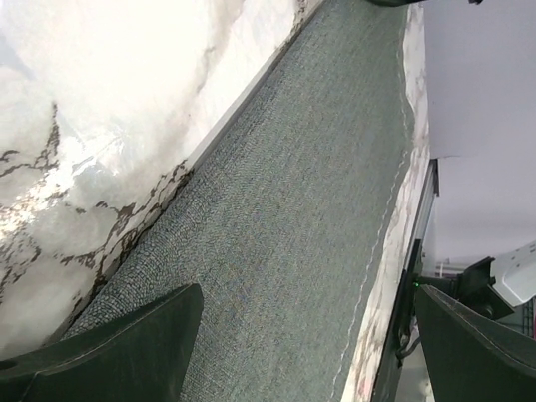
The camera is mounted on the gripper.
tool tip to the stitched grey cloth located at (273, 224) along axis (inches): 2.4
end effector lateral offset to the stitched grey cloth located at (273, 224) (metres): left 0.019
